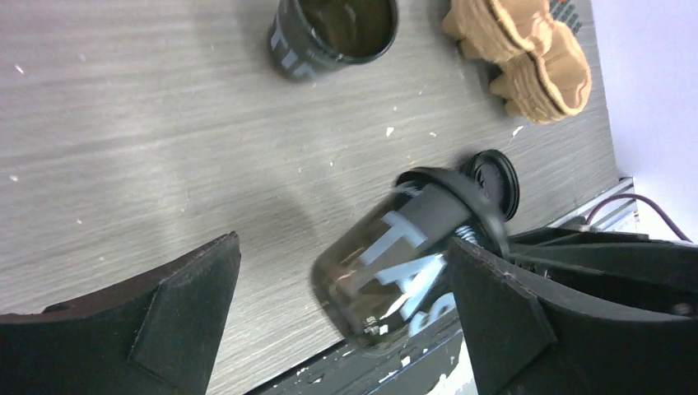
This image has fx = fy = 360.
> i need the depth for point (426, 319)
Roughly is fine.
19 cm
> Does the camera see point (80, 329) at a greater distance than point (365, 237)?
no
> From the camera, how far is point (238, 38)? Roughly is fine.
31 cm
